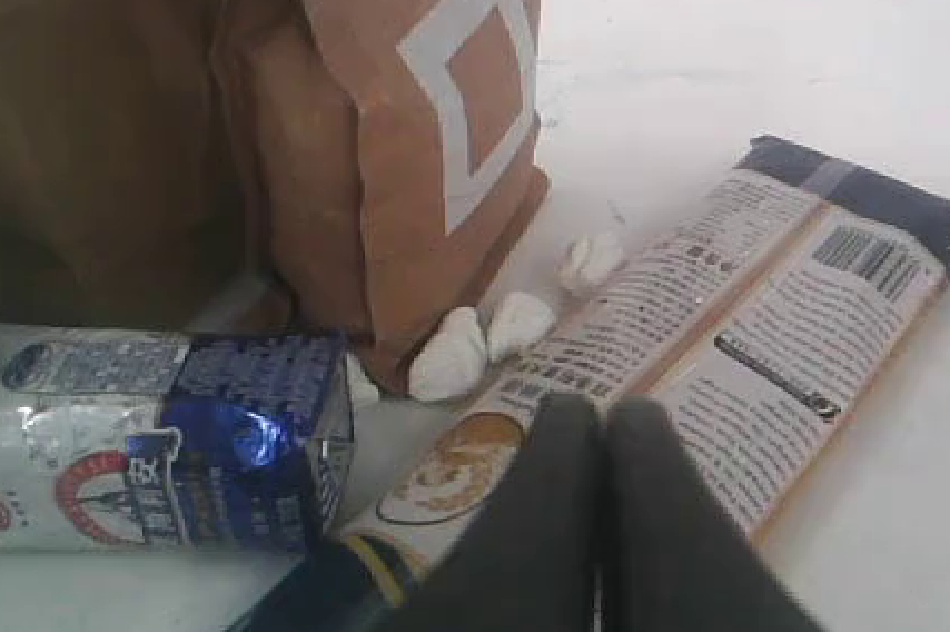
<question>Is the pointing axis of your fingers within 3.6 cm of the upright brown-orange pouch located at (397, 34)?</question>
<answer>no</answer>
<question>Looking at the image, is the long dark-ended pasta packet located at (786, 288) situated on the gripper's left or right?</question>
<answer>right</answer>
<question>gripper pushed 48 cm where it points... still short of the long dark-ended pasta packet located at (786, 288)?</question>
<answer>no</answer>
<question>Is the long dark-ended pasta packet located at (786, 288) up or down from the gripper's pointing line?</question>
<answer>down</answer>
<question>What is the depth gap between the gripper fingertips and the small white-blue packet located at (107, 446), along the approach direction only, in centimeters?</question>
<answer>13.2 cm</answer>
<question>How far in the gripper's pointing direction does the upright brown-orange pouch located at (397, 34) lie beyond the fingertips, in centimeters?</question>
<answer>19.3 cm</answer>
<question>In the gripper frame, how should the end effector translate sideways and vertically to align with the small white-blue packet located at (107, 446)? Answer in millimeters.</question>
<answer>left 120 mm and down 82 mm</answer>
